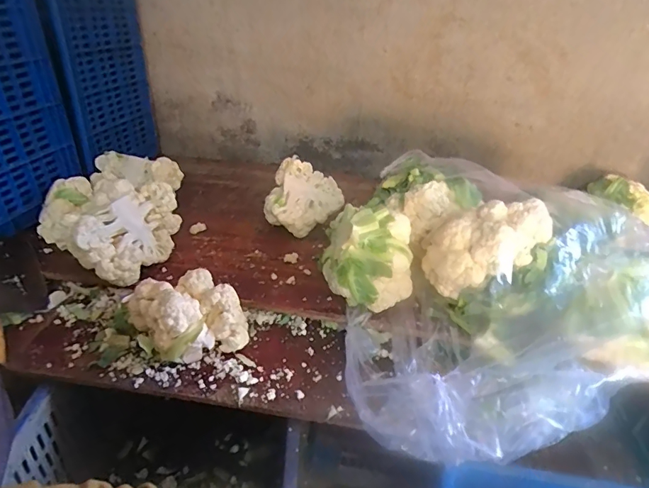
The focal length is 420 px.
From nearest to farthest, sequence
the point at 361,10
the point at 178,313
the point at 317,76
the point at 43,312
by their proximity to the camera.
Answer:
the point at 178,313 < the point at 43,312 < the point at 361,10 < the point at 317,76

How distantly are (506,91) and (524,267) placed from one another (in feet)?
2.08

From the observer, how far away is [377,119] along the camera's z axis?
1110mm

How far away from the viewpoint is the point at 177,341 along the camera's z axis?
0.55 metres

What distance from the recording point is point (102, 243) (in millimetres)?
680

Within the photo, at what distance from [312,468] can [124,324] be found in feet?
1.40

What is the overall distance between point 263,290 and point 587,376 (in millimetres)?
470

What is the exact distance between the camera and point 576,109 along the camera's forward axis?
102.2cm

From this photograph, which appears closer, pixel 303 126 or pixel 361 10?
pixel 361 10

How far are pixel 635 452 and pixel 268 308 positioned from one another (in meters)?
0.78

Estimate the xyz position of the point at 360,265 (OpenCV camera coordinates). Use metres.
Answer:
(0.054, 0.032, 0.624)

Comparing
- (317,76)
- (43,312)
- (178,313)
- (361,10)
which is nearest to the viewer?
(178,313)

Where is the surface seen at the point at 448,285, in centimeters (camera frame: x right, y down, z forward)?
(18.5, 6.2, 63.5)

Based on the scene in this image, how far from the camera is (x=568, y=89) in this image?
39.10 inches

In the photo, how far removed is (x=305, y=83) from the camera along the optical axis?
3.587 feet

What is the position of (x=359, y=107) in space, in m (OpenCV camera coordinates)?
(0.091, -0.354, 1.100)

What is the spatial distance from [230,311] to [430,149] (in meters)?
0.77

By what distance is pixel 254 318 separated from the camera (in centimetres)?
68.4

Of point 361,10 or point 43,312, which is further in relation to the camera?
point 361,10

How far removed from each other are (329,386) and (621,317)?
38.0 centimetres

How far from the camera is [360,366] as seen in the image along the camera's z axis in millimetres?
580

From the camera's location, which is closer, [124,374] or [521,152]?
[124,374]

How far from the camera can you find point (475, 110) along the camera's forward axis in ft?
3.52
